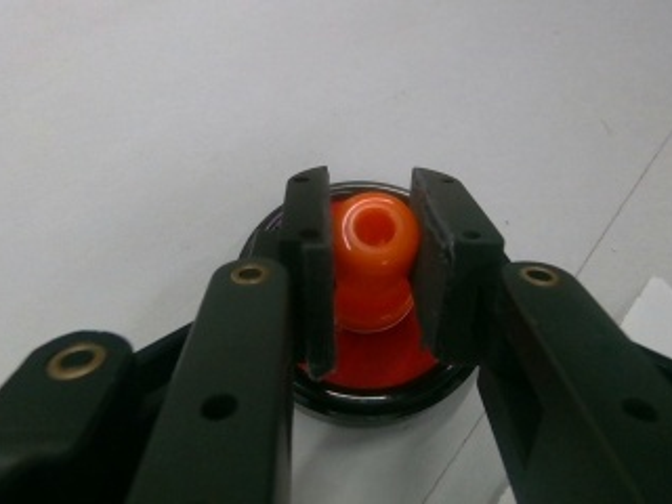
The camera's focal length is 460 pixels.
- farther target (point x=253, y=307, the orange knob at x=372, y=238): orange knob at x=372, y=238
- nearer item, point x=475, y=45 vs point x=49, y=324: point x=49, y=324
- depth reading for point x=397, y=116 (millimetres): 169
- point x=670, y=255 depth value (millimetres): 140
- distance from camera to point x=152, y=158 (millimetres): 157
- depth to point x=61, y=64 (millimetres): 181
